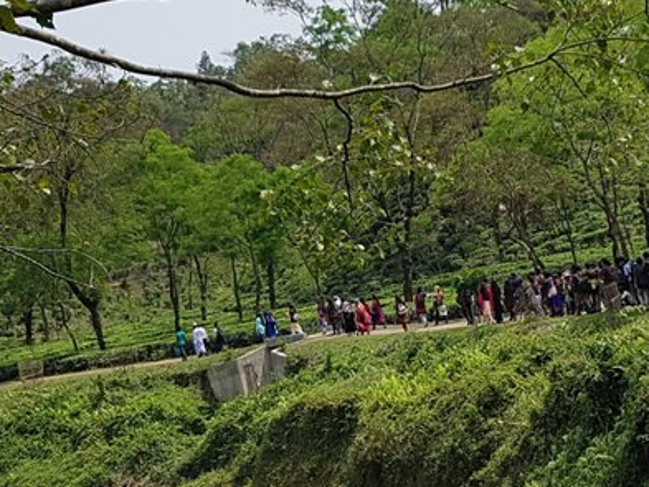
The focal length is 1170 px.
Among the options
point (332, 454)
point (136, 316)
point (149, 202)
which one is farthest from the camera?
point (136, 316)

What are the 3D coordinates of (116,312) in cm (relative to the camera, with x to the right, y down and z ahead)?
(-1064, 356, 6142)

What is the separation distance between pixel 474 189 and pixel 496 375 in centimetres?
1959

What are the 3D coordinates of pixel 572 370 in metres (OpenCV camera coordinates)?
(3.99, 2.06, 18.56)

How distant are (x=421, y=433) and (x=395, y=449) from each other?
640 mm

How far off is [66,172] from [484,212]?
3596 centimetres

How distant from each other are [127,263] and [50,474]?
1711cm

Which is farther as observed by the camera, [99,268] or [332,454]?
[332,454]

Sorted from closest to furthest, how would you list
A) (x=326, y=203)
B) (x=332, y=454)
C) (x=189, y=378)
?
(x=326, y=203) → (x=332, y=454) → (x=189, y=378)

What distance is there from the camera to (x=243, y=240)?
158 ft

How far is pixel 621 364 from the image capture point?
1737cm

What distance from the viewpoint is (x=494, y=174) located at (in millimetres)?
38042

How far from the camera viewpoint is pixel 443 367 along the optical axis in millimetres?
23873

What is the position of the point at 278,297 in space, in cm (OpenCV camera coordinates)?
(-228, 273, 5902)

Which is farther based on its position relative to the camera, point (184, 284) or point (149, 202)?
point (184, 284)

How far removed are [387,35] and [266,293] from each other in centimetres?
2285

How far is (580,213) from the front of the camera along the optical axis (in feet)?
175

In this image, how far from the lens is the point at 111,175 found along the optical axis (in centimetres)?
4479

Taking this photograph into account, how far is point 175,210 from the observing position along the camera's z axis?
4690 centimetres

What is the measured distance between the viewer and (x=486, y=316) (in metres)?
32.7

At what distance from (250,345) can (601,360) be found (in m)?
24.4

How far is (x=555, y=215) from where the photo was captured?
50.7 m

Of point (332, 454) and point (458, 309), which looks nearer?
point (332, 454)
